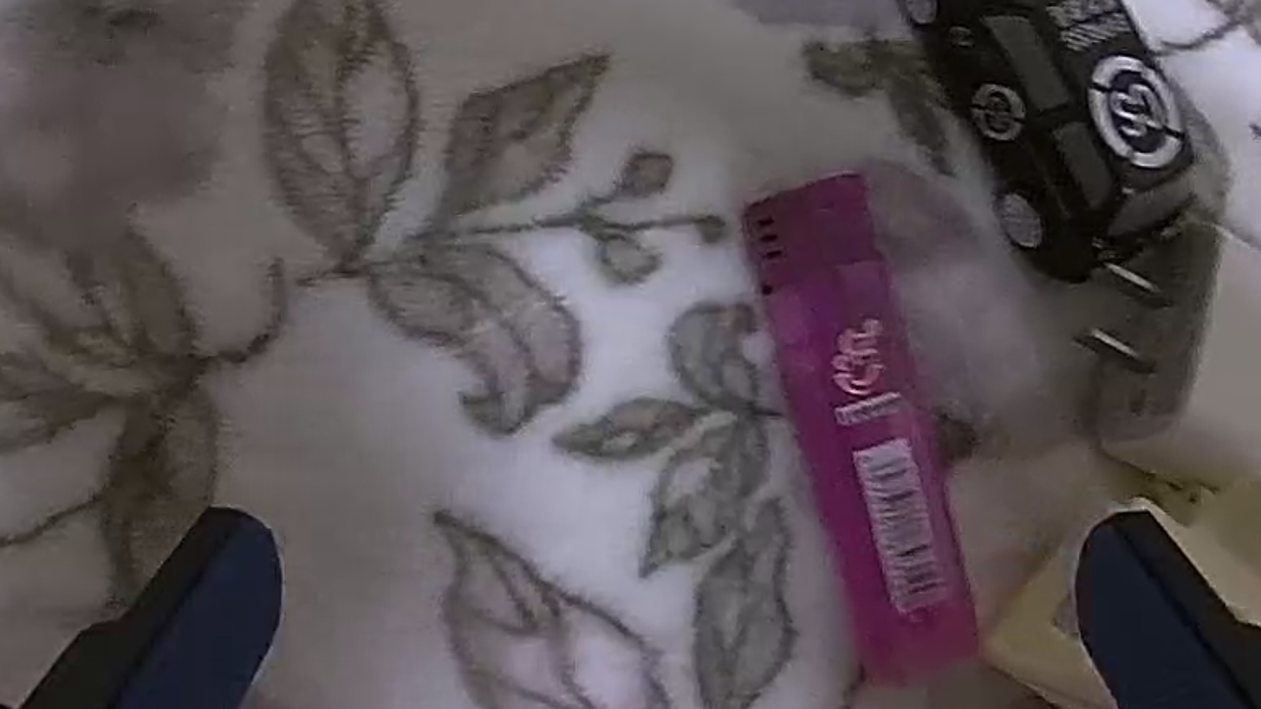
**Question:** Would it be wrong to say the magenta pack is in the right half of the picture?
**Answer:** no

**Question:** Is the black toy car neither left of the centre nor in the exact middle of the photo?
**Answer:** yes

